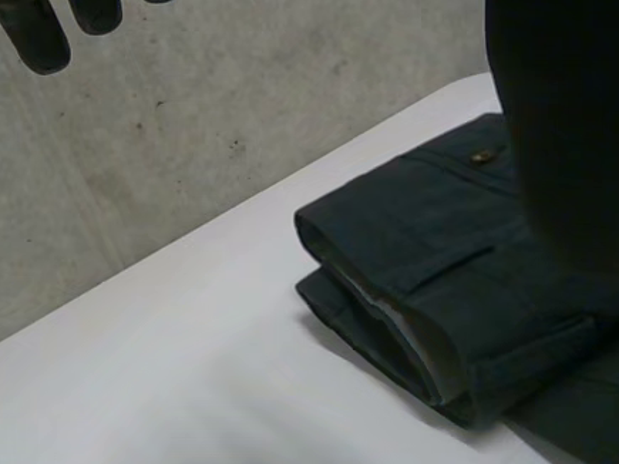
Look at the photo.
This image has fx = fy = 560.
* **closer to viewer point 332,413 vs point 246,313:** point 332,413
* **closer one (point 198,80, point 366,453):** point 366,453
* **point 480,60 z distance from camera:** 100.1 centimetres
